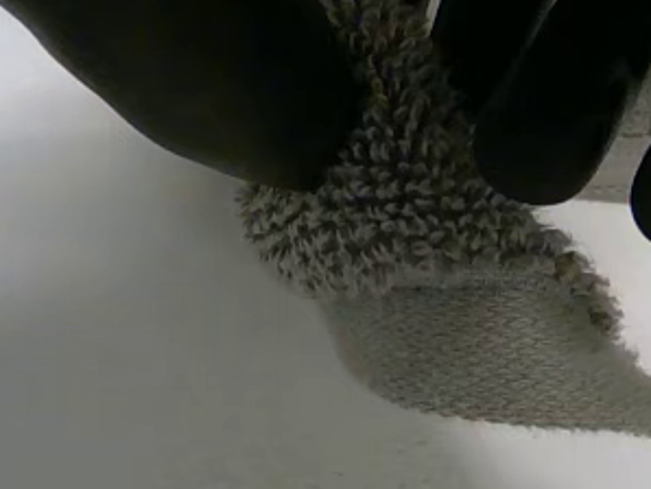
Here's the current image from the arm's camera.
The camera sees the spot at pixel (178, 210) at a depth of 6.6 inches.
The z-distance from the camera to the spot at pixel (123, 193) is 6.4 inches.
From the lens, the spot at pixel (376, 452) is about 6.6 inches away.
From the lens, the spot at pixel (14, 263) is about 5.8 inches away.
